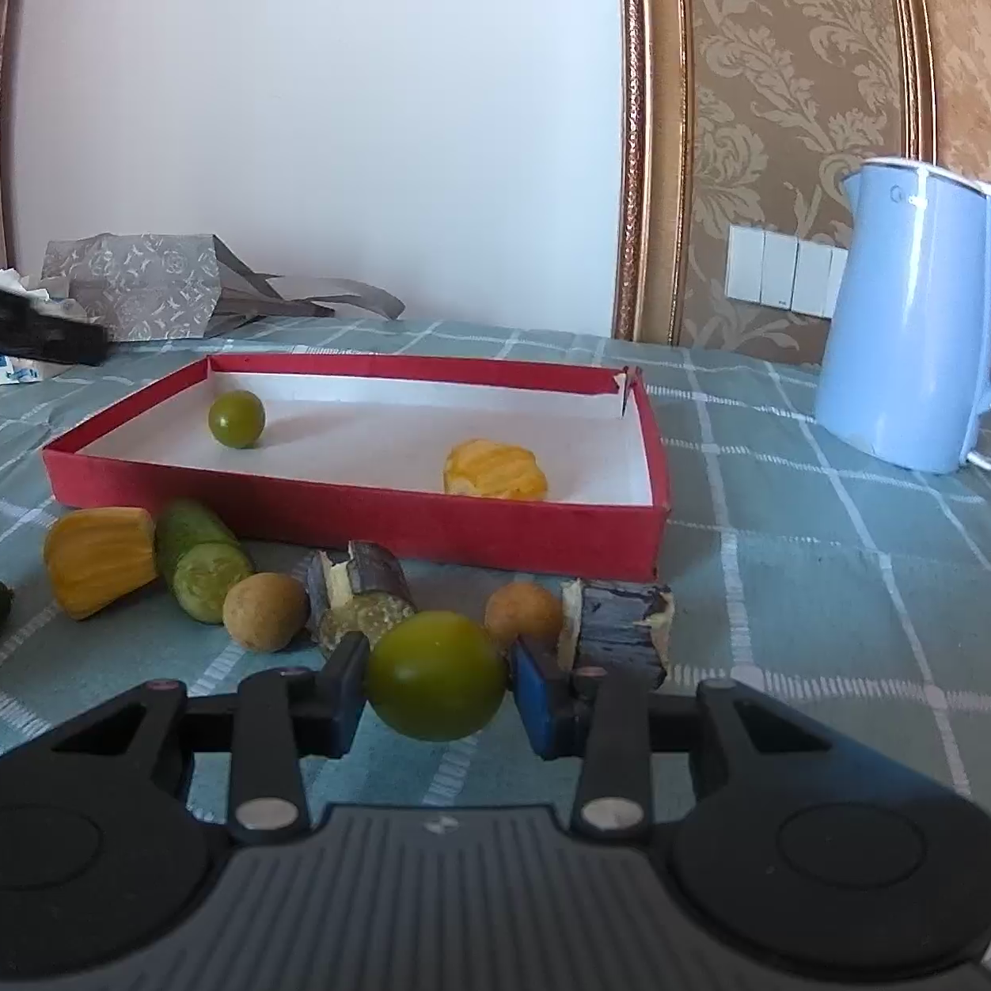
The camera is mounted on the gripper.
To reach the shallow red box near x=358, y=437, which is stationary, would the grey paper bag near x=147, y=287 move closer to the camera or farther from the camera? closer
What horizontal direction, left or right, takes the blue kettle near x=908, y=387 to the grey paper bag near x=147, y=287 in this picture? left
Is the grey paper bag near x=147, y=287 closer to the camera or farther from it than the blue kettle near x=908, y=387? farther
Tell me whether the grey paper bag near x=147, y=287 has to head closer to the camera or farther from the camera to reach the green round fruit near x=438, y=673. closer
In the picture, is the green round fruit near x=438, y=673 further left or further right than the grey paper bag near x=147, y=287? right
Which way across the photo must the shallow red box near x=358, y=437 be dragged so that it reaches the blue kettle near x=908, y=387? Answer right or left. right
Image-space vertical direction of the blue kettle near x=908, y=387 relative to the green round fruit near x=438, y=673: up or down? up
